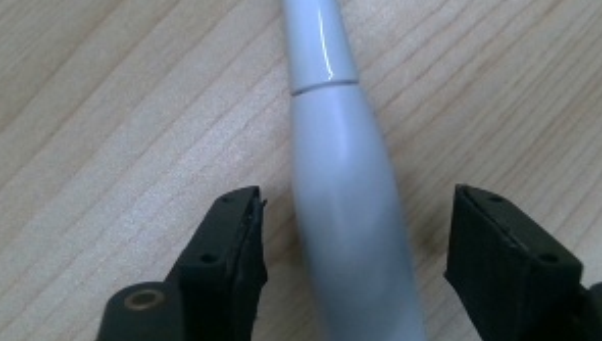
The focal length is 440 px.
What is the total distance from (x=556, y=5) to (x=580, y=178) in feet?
0.146

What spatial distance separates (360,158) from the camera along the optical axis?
86 mm

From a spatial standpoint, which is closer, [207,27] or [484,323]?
[484,323]

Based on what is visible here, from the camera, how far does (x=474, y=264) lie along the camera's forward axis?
81 mm

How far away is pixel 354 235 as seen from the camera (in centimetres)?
8.4

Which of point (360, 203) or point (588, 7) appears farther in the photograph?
point (588, 7)

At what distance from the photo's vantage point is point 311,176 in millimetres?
87

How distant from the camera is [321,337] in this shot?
9.0 centimetres

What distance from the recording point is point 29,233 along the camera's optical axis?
0.385 feet

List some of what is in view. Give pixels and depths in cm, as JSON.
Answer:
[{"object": "electric toothbrush", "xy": [341, 205], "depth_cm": 8.5}]

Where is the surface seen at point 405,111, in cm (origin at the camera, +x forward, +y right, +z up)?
(11.4, 2.7, 1.5)

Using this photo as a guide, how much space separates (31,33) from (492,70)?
118 millimetres

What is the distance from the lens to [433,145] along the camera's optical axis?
0.372 feet

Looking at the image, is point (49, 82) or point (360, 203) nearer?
point (360, 203)

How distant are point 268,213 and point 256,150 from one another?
1.7 centimetres

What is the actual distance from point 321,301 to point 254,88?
57mm

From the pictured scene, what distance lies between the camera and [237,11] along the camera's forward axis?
0.376 feet

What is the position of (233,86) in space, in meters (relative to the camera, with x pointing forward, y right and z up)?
(0.115, -0.017, 0.021)
